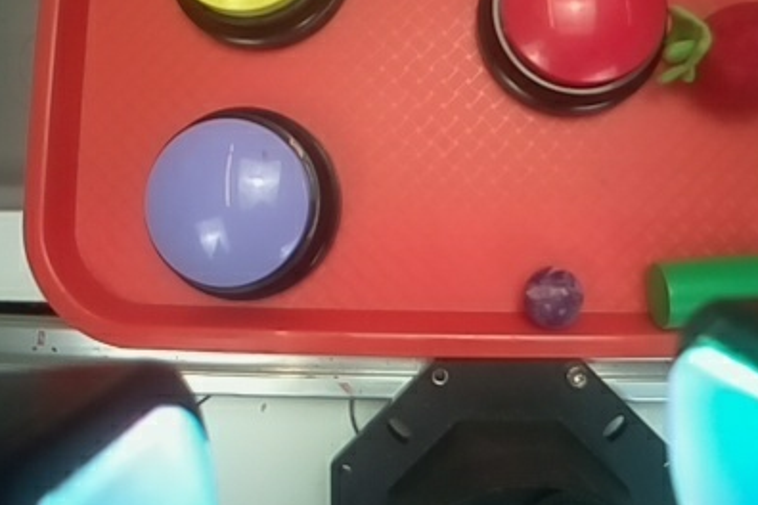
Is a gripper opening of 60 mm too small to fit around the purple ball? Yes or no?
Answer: No.
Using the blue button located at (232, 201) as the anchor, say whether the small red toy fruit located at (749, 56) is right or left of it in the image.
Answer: right
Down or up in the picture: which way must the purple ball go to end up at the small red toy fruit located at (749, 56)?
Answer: up
